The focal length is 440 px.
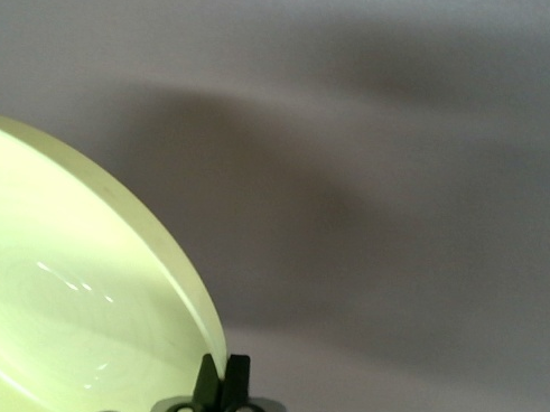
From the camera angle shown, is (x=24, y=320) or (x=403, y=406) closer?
(x=24, y=320)

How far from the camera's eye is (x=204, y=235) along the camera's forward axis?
0.32 meters

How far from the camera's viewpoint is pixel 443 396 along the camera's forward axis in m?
0.34

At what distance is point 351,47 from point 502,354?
0.24 metres

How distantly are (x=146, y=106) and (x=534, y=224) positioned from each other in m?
0.26

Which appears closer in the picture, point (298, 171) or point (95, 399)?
point (95, 399)

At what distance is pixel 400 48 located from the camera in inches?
9.73

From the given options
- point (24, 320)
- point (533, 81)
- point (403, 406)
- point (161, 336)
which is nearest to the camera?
point (161, 336)

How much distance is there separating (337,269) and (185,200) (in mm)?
121

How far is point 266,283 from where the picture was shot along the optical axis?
12.97 inches

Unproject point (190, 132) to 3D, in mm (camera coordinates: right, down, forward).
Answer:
(-57, -50, 294)

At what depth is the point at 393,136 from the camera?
26.6cm

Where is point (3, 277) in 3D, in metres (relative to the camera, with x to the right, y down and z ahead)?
(-0.117, 0.031, 0.180)

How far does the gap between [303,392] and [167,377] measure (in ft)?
0.72

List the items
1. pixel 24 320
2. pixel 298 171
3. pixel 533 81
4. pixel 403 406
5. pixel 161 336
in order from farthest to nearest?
pixel 403 406
pixel 298 171
pixel 533 81
pixel 24 320
pixel 161 336

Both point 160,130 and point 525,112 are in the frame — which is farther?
point 160,130

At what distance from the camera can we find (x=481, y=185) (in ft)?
0.88

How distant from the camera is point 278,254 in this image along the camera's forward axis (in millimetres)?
316

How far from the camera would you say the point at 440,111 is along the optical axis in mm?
255

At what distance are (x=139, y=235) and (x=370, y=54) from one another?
18.4 cm

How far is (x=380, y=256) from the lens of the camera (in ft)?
0.98

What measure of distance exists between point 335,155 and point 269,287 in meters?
0.12

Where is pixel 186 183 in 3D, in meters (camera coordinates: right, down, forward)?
(-0.064, -0.016, 0.310)
